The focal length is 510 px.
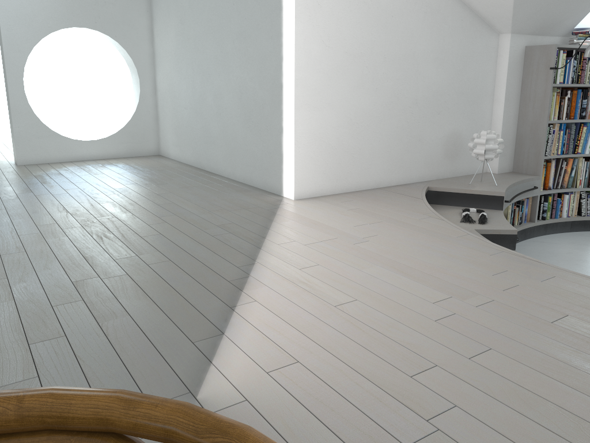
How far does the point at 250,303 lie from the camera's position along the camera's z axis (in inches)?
90.7

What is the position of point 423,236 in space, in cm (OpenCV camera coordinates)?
(83, 20, 332)

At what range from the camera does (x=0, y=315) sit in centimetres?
217

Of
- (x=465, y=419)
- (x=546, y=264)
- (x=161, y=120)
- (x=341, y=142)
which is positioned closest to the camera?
(x=465, y=419)

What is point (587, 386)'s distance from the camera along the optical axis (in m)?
1.68

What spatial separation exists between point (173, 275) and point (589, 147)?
5.06 metres

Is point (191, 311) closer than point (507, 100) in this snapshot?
Yes

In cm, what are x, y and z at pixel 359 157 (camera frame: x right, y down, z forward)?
(59, -45, 466)

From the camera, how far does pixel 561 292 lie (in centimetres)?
243

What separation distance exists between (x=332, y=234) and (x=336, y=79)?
161 centimetres

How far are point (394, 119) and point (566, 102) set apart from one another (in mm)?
2106

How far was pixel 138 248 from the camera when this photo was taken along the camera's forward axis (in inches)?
121

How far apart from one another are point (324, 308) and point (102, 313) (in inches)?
37.8

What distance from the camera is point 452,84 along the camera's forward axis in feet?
16.9

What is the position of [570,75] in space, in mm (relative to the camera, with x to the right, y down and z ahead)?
(2918, -1380, 5416)

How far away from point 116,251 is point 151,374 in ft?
4.66

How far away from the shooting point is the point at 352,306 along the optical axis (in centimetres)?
227

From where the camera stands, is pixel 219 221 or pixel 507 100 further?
pixel 507 100

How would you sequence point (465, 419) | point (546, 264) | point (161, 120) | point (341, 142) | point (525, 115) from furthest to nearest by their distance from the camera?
point (161, 120) > point (525, 115) > point (341, 142) > point (546, 264) > point (465, 419)

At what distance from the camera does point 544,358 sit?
1845mm

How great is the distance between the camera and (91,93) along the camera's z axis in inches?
506

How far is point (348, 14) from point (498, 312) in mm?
2953

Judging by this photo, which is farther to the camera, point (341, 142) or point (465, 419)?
point (341, 142)
